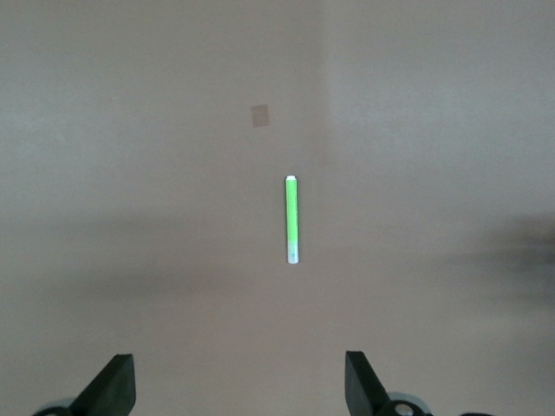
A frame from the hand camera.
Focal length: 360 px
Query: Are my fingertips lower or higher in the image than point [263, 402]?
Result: Higher
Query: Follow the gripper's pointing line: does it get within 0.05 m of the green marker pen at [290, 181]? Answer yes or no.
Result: No
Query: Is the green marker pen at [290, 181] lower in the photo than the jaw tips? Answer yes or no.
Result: No
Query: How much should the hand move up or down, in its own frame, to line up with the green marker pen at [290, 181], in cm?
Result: Up 9.3 cm
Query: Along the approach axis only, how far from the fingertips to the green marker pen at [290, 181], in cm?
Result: 36.8 cm
